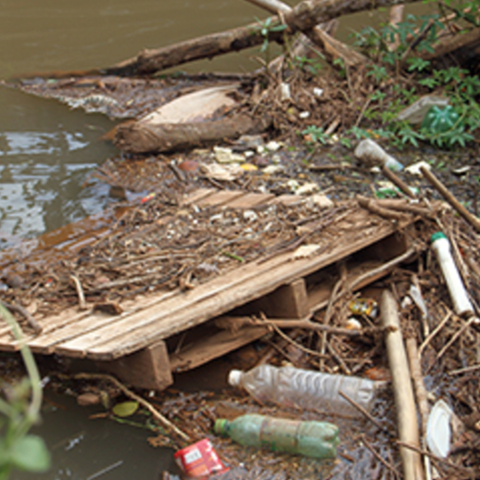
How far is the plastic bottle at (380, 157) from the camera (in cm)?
484.4
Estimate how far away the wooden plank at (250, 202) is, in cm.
421.5
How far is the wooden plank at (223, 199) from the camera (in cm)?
434.4
